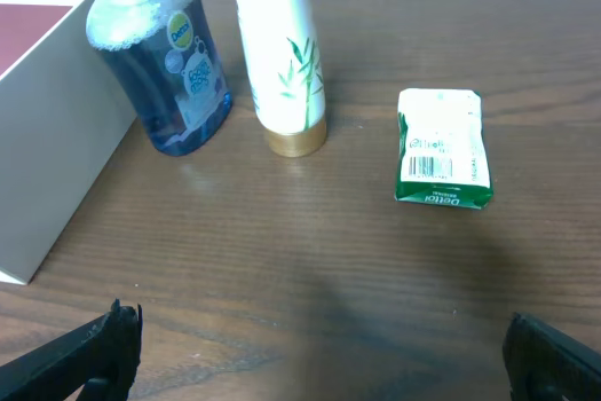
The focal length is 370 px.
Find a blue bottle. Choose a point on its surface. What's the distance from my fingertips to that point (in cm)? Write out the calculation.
Where the fingertips would meet: at (319, 341), depth ≈ 9.5 cm
Blue bottle: at (149, 36), depth ≈ 21.5 cm
Forward = object depth − fingertip depth = 21.5 − 9.5 = 12.0 cm
Right of the fingertips ≈ -9.9 cm
Down from the fingertips ≈ -13.3 cm
Straight-line distance = √(forward² + right² + down²) = √(12.0² + (-9.9)² + (-13.3)²) = 20.5 cm
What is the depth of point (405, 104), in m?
0.263
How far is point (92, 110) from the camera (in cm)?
27.0
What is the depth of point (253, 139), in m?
0.288
